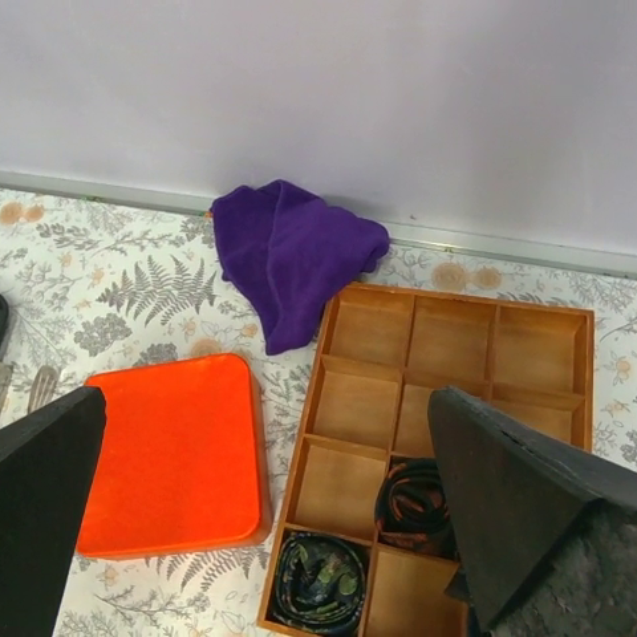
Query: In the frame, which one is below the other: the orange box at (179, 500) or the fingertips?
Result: the orange box at (179, 500)
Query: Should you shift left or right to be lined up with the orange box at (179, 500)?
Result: left
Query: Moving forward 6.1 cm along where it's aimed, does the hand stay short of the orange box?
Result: yes
